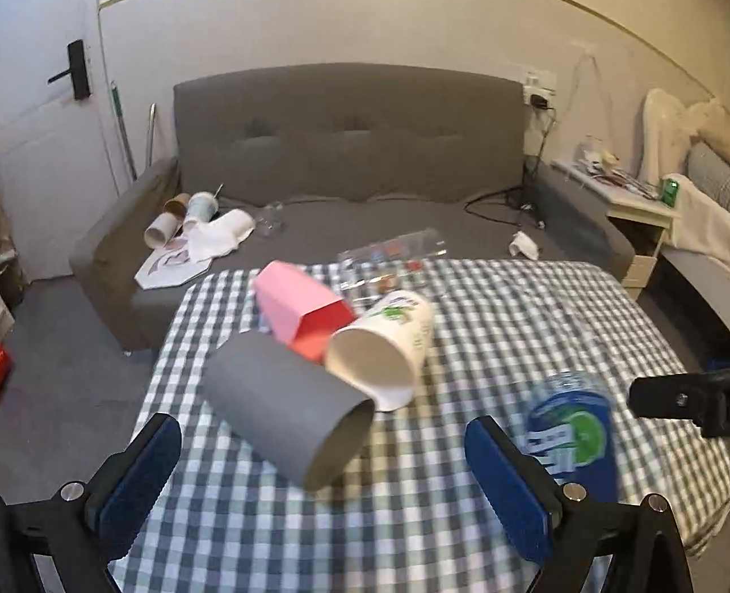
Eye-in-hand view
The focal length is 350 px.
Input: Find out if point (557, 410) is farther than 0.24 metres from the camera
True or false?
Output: false
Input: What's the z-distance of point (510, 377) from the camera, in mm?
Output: 287 millimetres
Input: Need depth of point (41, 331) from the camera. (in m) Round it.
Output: 0.99 metres
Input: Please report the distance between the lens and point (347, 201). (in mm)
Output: 1079 millimetres
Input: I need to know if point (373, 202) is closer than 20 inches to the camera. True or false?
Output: false
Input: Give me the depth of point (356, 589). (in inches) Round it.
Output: 6 inches
